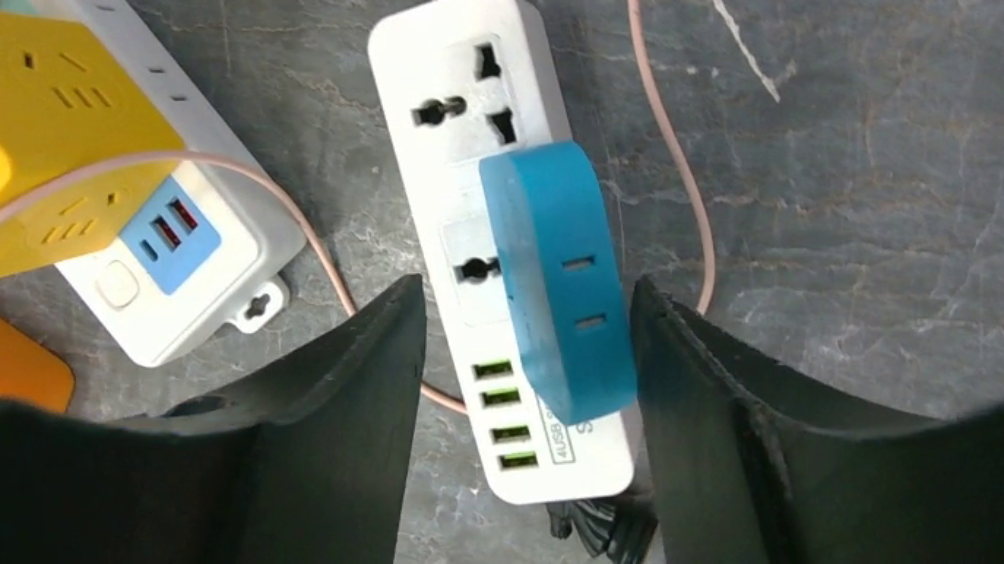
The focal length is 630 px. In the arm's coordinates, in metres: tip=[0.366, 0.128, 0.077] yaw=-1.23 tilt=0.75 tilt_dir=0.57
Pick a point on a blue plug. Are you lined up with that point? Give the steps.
Blue plug: pixel (539, 180)
Where the gripper would land if lowered vertically: (528, 286)
Error right in the picture: about 0.005 m
Error up in the picture: about 0.026 m
Picture right, in the arm's axes = (cos(yaw), sin(yaw)) = (cos(-1.23), sin(-1.23)) = (0.334, -0.942)
Picture up, in the arm's axes = (-sin(yaw), cos(yaw)) = (0.942, 0.334)
Move = error right * picture right + error up * picture up = 0.005 * (0.334, -0.942) + 0.026 * (0.942, 0.334) = (0.026, 0.004) m
Goal = tip + move = (0.366, 0.128) + (0.026, 0.004) = (0.392, 0.132) m
Distance to move = sqrt(0.026^2 + 0.004^2) = 0.026 m
Lined up (within 0.02 m)? 0.026 >= 0.02, so no
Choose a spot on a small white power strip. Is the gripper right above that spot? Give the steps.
Small white power strip: pixel (462, 66)
Where the gripper would land if lowered vertically: (528, 286)
Error right in the picture: about -0.027 m
Error up in the picture: about 0.054 m
Picture right, in the arm's axes = (cos(yaw), sin(yaw)) = (cos(-1.23), sin(-1.23)) = (0.334, -0.942)
Picture up, in the arm's axes = (-sin(yaw), cos(yaw)) = (0.942, 0.334)
Move = error right * picture right + error up * picture up = -0.027 * (0.334, -0.942) + 0.054 * (0.942, 0.334) = (0.042, 0.043) m
Goal = tip + move = (0.366, 0.128) + (0.042, 0.043) = (0.408, 0.171) m
Distance to move = sqrt(0.042^2 + 0.043^2) = 0.060 m
Lined up (within 0.02 m)? 0.060 >= 0.02, so no
